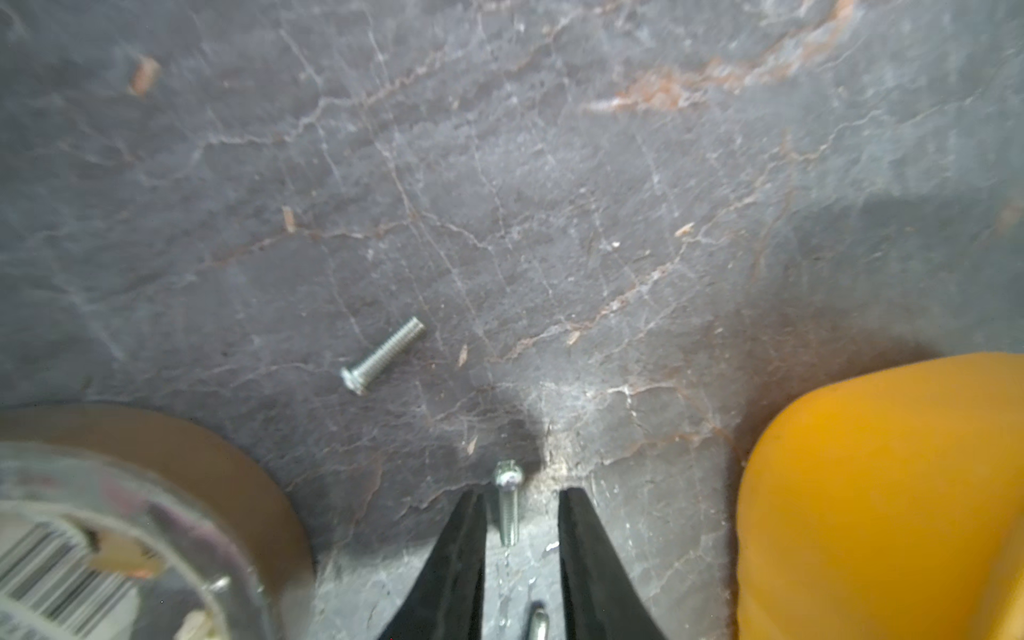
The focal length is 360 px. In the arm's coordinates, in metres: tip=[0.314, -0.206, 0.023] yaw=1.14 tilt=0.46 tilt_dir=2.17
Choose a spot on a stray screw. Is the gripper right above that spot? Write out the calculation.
Stray screw: pixel (538, 618)
Where the gripper would land: (505, 488)
Gap right in the image ≈ 0.011 m
Gap up in the image ≈ -0.042 m
Image right, in the arm's axes = (cos(yaw), sin(yaw)) = (cos(1.14), sin(1.14)) = (0.418, 0.909)
Image up, in the arm's axes = (-sin(yaw), cos(yaw)) = (-0.909, 0.418)
Move = gap right · image right + gap up · image up = 0.011 · (0.418, 0.909) + (-0.042) · (-0.909, 0.418) = (0.043, -0.008) m
Target = tip + move = (0.314, -0.206) + (0.043, -0.008) = (0.357, -0.214) m
Length of the move = √(0.043² + (-0.008)²) = 0.044 m
Lined up (within 0.02 m)? 0.044 ≥ 0.02, so no
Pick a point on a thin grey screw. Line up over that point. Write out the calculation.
Thin grey screw: pixel (357, 376)
Where the gripper would land: (505, 488)
Gap right in the image ≈ -0.039 m
Gap up in the image ≈ 0.036 m
Image right, in the arm's axes = (cos(yaw), sin(yaw)) = (cos(1.14), sin(1.14)) = (0.418, 0.909)
Image up, in the arm's axes = (-sin(yaw), cos(yaw)) = (-0.909, 0.418)
Move = gap right · image right + gap up · image up = -0.039 · (0.418, 0.909) + 0.036 · (-0.909, 0.418) = (-0.049, -0.020) m
Target = tip + move = (0.314, -0.206) + (-0.049, -0.020) = (0.265, -0.226) m
Length of the move = √((-0.049)² + (-0.020)²) = 0.053 m
Lined up to begin with (within 0.02 m)? 0.053 ≥ 0.02, so no
